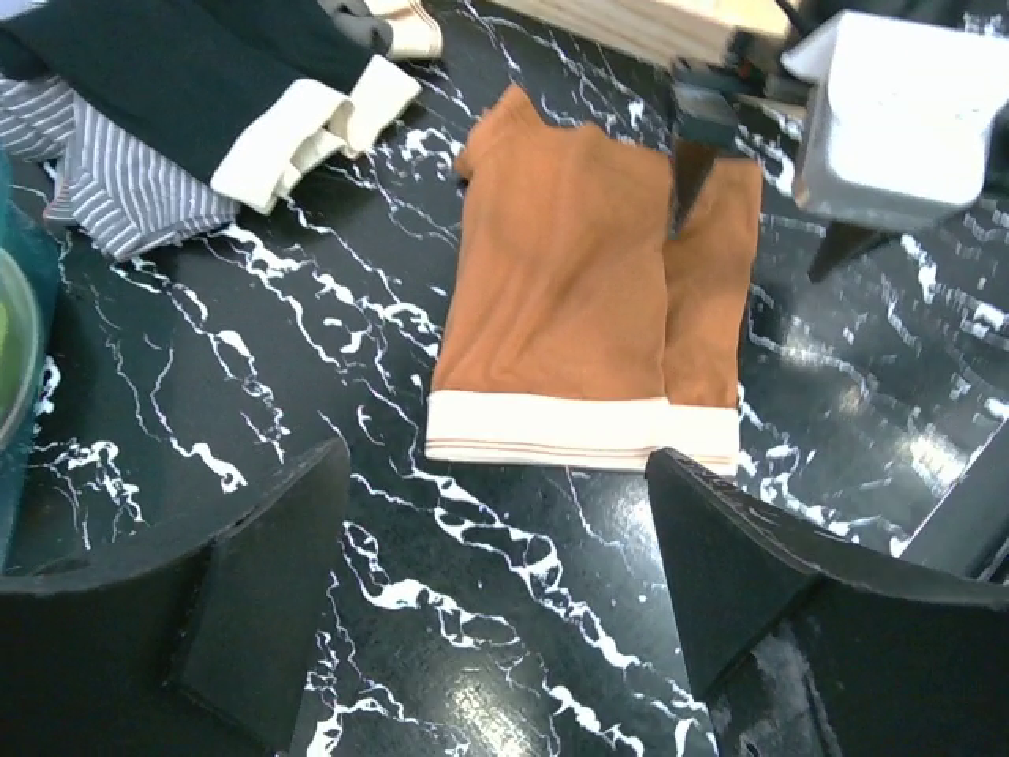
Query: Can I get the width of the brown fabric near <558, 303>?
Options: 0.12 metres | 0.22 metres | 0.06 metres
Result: 0.12 metres
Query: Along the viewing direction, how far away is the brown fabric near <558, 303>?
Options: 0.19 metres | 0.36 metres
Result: 0.36 metres
